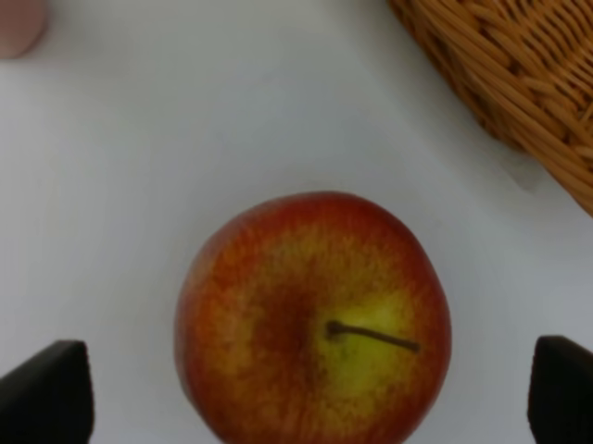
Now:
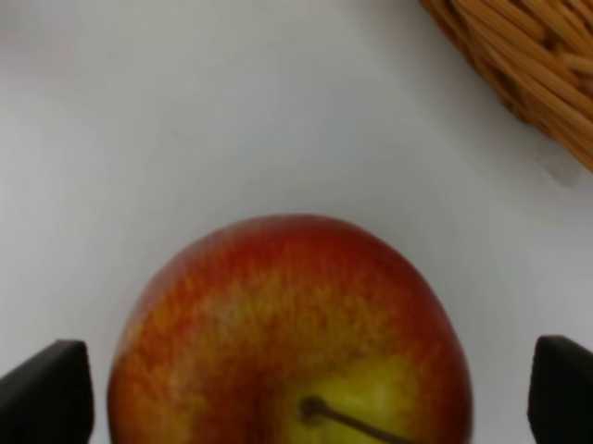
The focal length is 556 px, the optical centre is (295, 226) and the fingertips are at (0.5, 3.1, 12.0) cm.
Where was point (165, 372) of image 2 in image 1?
[235, 291]
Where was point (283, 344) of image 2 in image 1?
[319, 277]
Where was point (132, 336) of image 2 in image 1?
[205, 270]
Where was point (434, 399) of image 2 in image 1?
[424, 322]
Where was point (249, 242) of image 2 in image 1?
[295, 206]
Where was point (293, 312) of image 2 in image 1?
[327, 253]
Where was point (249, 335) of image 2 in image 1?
[295, 269]
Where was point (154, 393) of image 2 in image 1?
[226, 306]
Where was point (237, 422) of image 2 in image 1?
[285, 329]
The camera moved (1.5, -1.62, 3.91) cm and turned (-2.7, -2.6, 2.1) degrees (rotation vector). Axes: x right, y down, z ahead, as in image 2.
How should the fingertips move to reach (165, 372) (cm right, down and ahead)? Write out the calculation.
Match in image 1: (235, 291)
Lens distortion: small
Corrected for the turn = (235, 291) rotated by (2.7, 2.6, -2.1) degrees = (263, 266)
Parallax in y = 266 - 372 = -106 px
Pixels from centre = 266 - 226 = 40 px
Depth = (focal length × move down - pixels from centre × move ahead) / parallax = (556 × (-1.62) - 40 × 3.91) / (-106) = (-900.72 - 156.4) / (-106) = -1057.12 / (-106) = 10.0 cm
Right of the camera = (x - centre x) × depth / focal length = (165 - 295) × 10.0 / 556 = -2.3 cm
Down from the camera = (y - centre y) × depth / focal length = (372 - 226) × 10.0 / 556 = 2.6 cm
From the fingertips = (right, down, depth) - fingertips = (-2.3, 2.6, 10.0) - (0.5, 3.1, 12.0) = (-2.8, -0.5, -2.0) cm
Would the fingertips close on that exact spot? maybe
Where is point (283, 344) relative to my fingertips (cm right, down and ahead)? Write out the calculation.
Match in image 1: (319, 277)
Lens distortion: small
Corrected for the turn = (319, 277) rotated by (2.7, 2.6, -2.1) degrees = (346, 249)
Parallax in y = 249 - 344 = -95 px
Pixels from centre = 249 - 226 = 23 px
Depth = (focal length × move down - pixels from centre × move ahead) / parallax = (556 × (-1.62) - 23 × 3.91) / (-95) = (-900.72 - 89.93) / (-95) = -990.65 / (-95) = 10.4 cm
Right of the camera = (x - centre x) × depth / focal length = (283 - 295) × 10.4 / 556 = -0.2 cm
Down from the camera = (y - centre y) × depth / focal length = (344 - 226) × 10.4 / 556 = 2.2 cm
From the fingertips = (right, down, depth) - fingertips = (-0.2, 2.2, 10.4) - (0.5, 3.1, 12.0) = (-0.7, -0.9, -1.6) cm
Would the fingertips close on that exact spot? maybe
